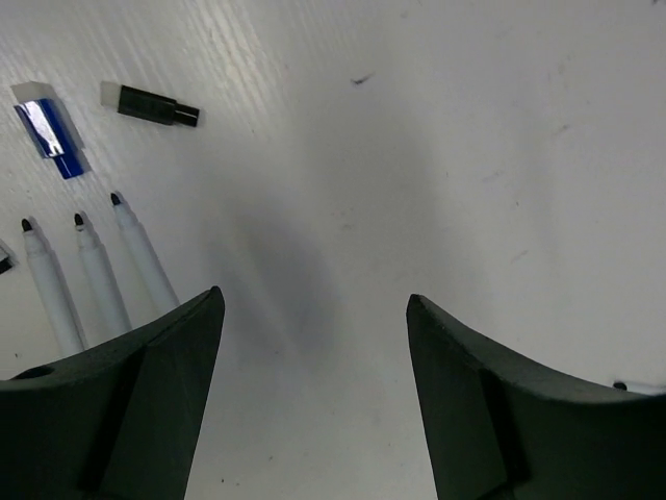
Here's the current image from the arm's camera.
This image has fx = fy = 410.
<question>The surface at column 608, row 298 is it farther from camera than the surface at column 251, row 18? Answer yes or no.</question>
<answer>yes</answer>
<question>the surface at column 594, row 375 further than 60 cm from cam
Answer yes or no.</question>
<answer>no</answer>
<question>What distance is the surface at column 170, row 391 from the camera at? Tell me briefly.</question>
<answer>The range from the camera to the surface at column 170, row 391 is 10.2 cm.</answer>
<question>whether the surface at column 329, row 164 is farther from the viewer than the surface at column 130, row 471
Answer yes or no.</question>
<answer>yes</answer>
